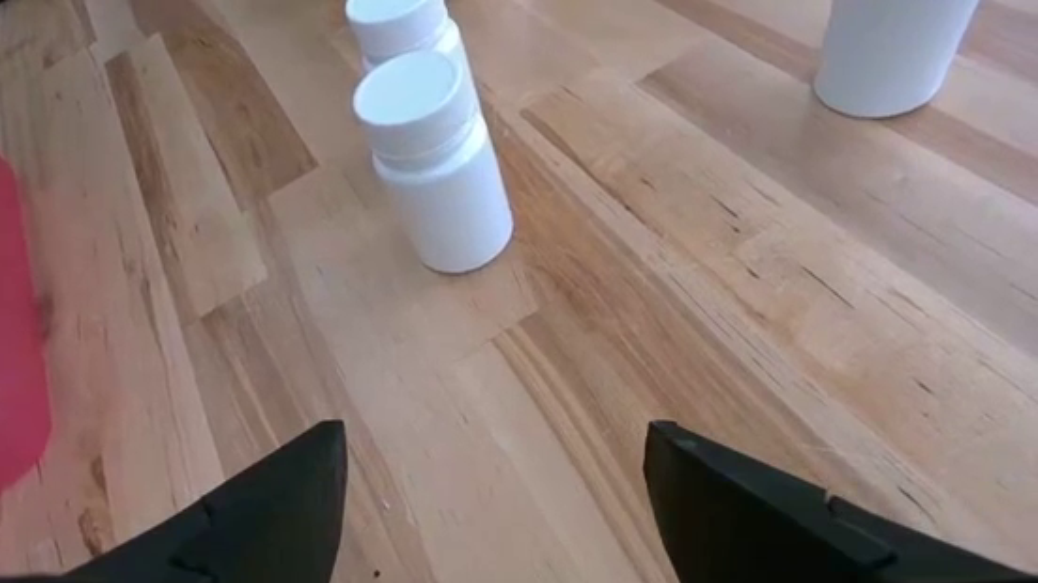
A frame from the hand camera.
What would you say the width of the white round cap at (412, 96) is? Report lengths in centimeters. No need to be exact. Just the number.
3
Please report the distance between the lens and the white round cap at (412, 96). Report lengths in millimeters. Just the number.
178
